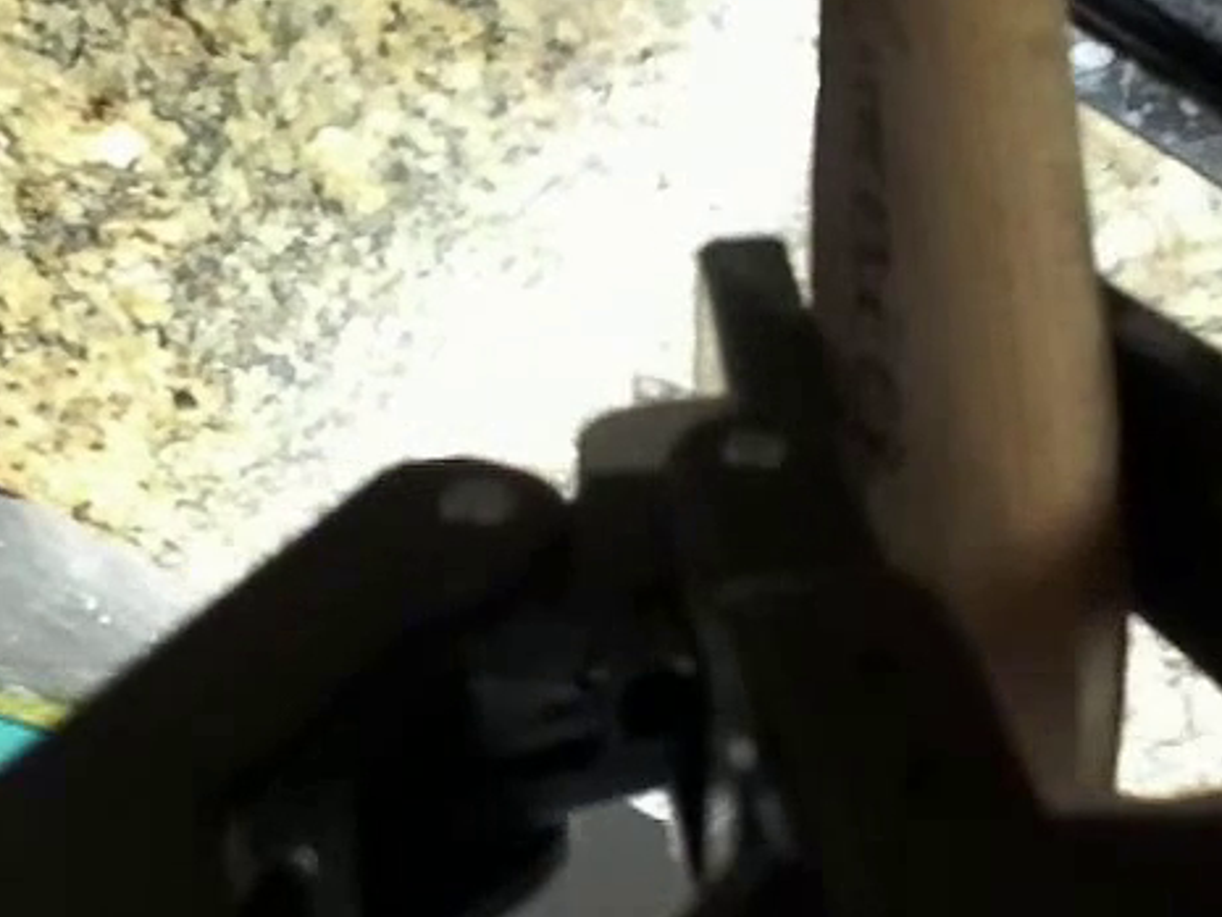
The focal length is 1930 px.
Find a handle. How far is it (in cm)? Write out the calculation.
Pixel: (950, 145)
Edge pixels: (820, 29), (1061, 11)
Size in the image = sqrt((1061 - 820)^2 + (29 - 11)^2) = 242 px
Actual size ≈ 1.8 cm
Depth = focal length * actual size / size in the image = 1930 * 1.8 / 242 = 14.4 cm
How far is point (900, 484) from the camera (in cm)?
14.0
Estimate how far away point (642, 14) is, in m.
0.467
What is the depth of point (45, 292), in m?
0.584
